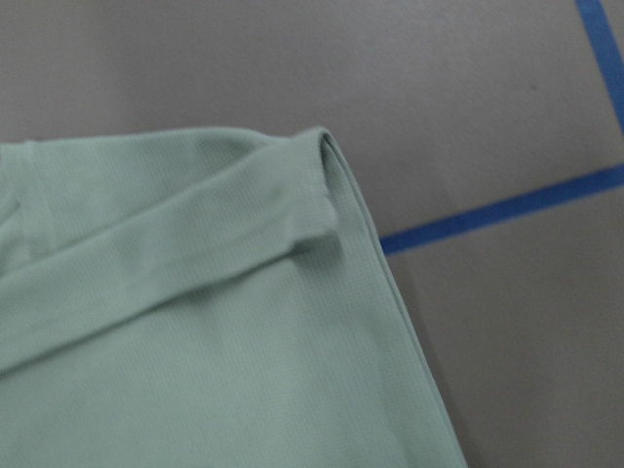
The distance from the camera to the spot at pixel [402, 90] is 22.4 cm.
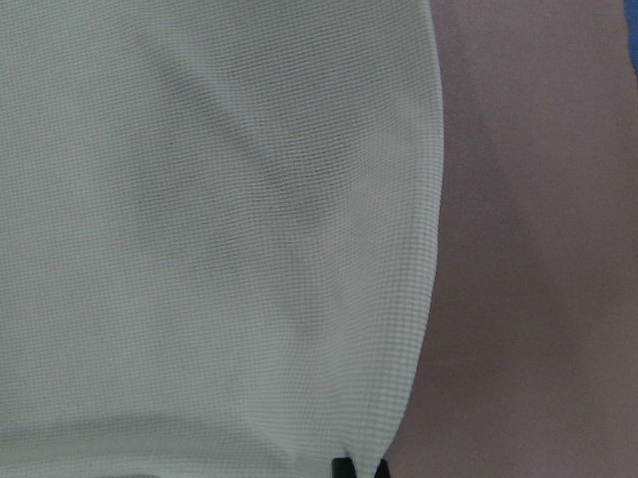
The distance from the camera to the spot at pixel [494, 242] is 20.3 cm.
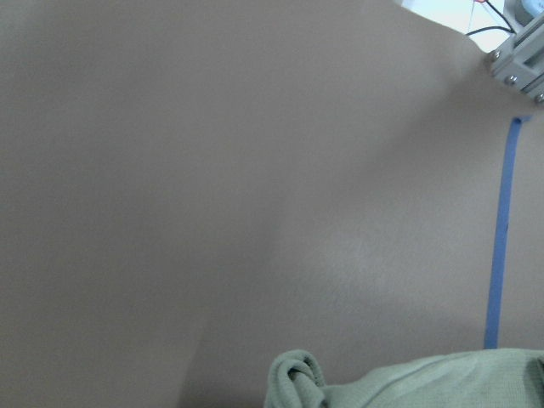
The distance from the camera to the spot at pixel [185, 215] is 23.4 cm.
